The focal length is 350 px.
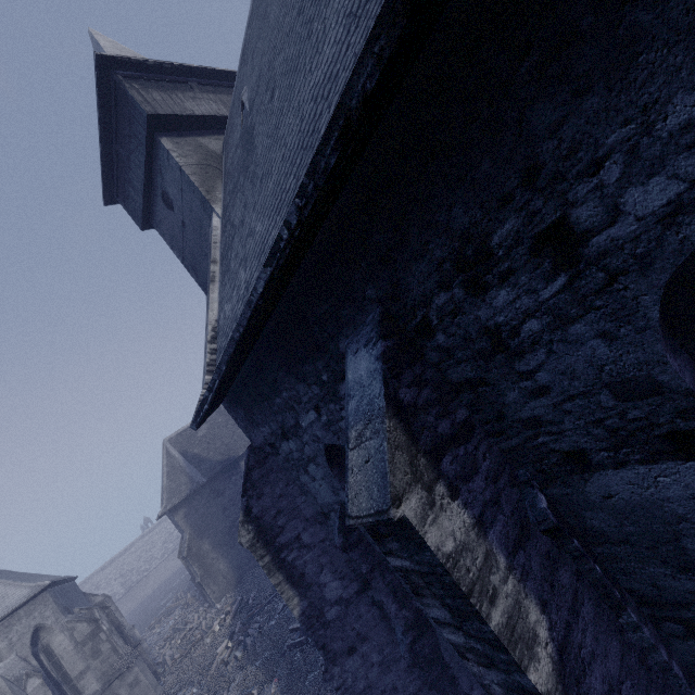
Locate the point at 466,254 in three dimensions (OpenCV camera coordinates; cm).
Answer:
(86, -67, 250)

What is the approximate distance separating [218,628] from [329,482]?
18.5 metres

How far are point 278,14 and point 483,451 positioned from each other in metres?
6.26

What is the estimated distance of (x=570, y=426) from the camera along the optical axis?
8.46ft

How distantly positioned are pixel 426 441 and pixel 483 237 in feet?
5.13

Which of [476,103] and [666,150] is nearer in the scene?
[666,150]

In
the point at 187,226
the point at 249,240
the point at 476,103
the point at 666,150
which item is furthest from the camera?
the point at 187,226

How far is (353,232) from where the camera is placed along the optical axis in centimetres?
304

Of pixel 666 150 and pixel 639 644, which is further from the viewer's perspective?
pixel 639 644

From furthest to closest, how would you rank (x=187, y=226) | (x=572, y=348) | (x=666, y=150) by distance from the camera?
(x=187, y=226)
(x=572, y=348)
(x=666, y=150)

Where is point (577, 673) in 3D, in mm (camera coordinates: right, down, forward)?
(1584, 2250, 2396)

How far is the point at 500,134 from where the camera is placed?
205 centimetres

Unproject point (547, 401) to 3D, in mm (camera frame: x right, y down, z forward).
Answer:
(1501, 403, 2604)

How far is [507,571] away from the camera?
2529mm

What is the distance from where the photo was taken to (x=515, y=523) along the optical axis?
2.77 meters

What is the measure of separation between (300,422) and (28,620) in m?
19.8

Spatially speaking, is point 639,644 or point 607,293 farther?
point 639,644

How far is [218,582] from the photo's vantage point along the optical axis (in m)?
23.8

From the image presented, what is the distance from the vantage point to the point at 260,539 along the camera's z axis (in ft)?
20.9

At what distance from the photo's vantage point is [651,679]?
8.73ft

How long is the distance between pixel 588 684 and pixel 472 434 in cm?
178

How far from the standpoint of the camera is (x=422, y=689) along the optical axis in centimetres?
609

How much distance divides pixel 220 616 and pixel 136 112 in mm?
23362
